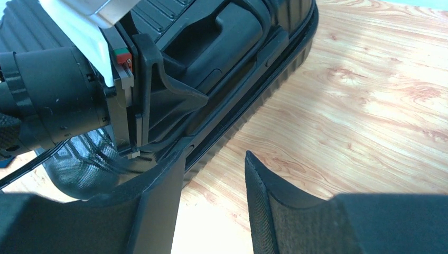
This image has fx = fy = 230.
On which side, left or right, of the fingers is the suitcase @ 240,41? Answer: right
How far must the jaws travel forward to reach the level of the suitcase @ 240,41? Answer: 5.2 inches
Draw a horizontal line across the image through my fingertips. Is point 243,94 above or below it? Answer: above
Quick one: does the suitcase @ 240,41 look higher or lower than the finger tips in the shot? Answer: higher
